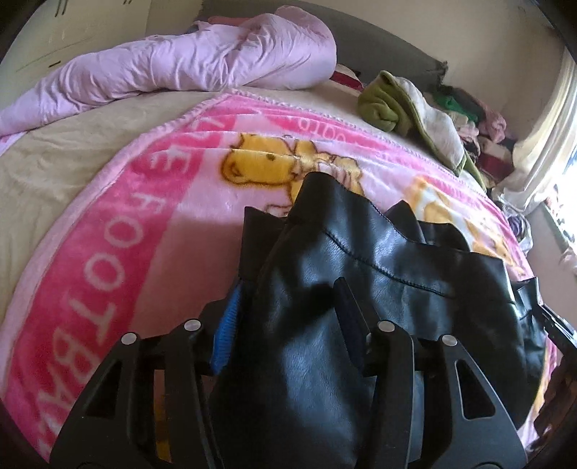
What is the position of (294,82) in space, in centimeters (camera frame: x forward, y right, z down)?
(66.1, 2.2, -52.1)

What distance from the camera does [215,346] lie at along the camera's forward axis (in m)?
0.07

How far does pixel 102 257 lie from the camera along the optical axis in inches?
5.25

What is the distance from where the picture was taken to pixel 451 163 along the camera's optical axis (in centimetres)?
64.3

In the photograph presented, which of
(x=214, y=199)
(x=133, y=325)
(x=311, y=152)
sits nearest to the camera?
(x=133, y=325)

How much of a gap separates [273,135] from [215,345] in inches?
13.06

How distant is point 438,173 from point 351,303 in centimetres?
61.7

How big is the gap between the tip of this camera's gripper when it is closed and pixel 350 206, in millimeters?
71

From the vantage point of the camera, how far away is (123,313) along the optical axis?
4.57 inches

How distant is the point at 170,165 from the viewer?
22.8 cm

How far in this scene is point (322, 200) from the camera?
0.462 feet

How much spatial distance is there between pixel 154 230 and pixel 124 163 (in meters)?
0.13

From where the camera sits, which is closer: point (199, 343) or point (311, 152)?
point (199, 343)

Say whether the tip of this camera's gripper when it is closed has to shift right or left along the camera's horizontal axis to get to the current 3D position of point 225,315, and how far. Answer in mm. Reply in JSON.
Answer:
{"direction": "left", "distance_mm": 24}

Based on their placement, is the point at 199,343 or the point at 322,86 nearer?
the point at 199,343

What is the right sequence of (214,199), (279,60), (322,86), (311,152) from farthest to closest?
(322,86)
(279,60)
(311,152)
(214,199)

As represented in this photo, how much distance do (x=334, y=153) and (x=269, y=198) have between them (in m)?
0.18

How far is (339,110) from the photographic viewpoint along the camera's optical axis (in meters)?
0.67

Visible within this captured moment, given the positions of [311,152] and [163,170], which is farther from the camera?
[311,152]

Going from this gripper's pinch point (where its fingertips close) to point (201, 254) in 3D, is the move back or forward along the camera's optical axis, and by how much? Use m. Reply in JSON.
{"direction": "forward", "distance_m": 0.038}

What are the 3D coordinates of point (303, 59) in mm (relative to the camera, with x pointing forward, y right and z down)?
(578, 52, -565)

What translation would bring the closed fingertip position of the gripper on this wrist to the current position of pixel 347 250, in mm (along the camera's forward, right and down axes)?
(6, 37, -22)

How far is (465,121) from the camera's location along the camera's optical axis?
41.64 inches

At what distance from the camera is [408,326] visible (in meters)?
0.14

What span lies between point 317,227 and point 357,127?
49.1 centimetres

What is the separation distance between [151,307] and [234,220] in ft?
0.36

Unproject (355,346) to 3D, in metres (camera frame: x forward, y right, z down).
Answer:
(0.074, 0.026, 0.045)
